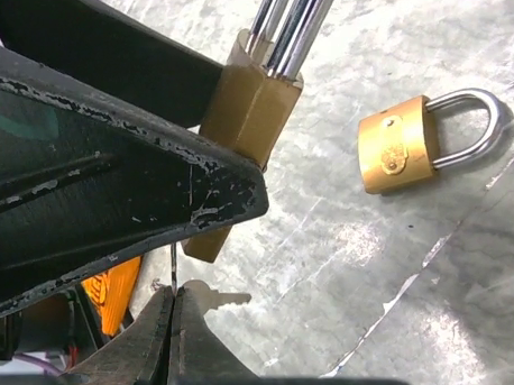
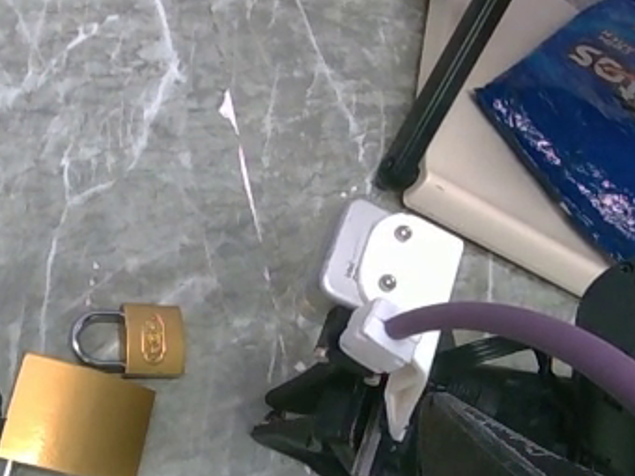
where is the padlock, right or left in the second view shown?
left
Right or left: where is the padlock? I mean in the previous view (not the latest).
right
